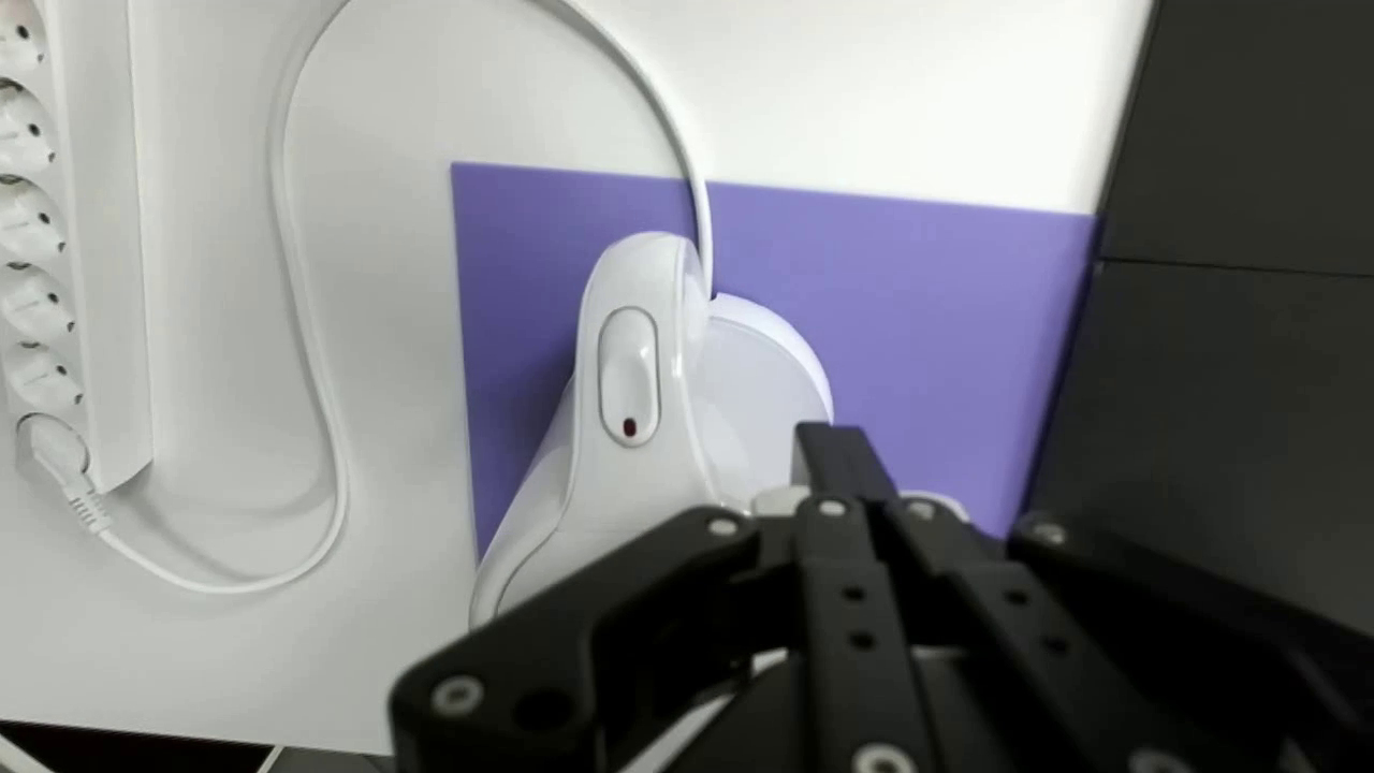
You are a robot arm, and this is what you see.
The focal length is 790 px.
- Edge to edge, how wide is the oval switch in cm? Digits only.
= 1.7
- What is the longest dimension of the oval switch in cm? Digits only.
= 3.9
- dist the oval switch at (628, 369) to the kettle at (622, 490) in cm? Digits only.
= 3.4
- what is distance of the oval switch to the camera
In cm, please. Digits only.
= 21.7
